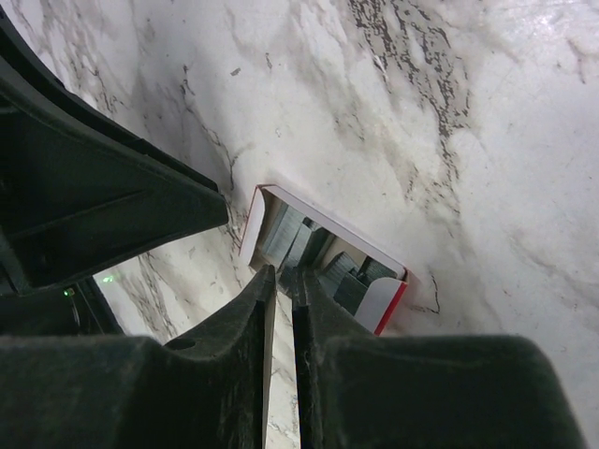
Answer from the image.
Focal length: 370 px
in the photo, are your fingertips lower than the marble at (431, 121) Yes.
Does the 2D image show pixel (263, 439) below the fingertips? Yes.
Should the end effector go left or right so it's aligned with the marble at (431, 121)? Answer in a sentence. I'd say right.
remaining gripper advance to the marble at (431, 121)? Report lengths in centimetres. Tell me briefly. 1.7 centimetres more.
